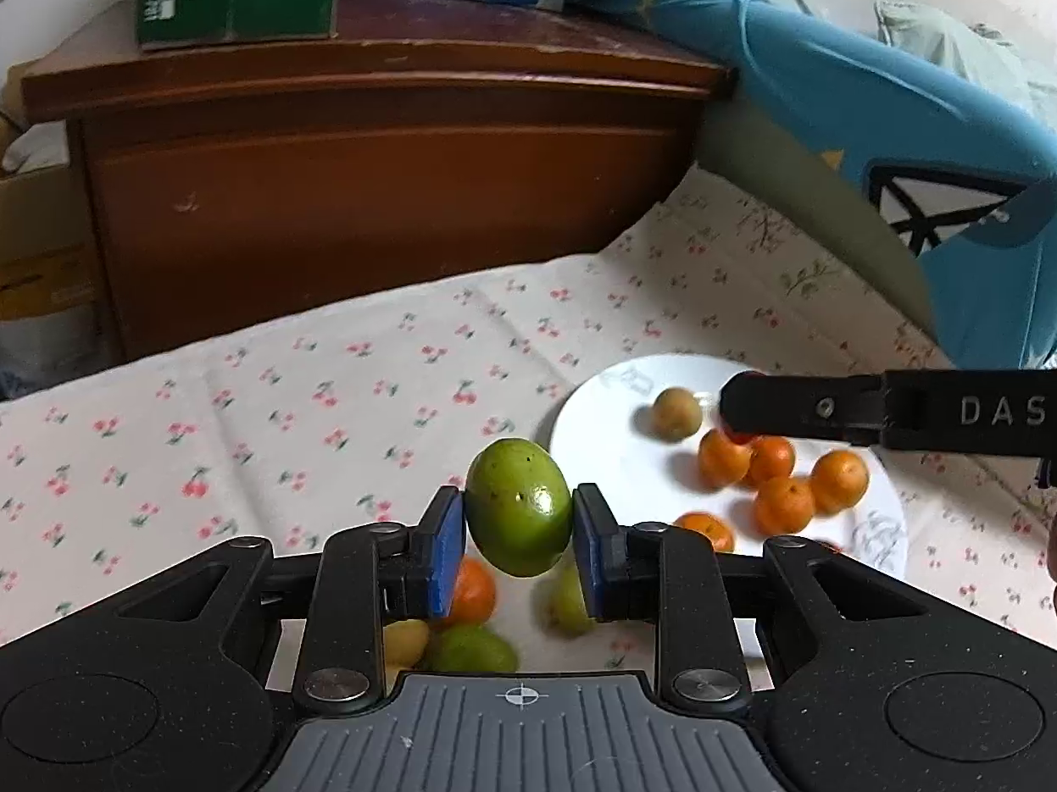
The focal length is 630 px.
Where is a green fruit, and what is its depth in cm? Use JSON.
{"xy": [520, 506], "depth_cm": 14.3}
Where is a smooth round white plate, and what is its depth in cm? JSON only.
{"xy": [647, 475], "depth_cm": 32.3}
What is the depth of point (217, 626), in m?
0.067
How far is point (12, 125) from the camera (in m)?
0.521
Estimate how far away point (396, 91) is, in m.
0.362
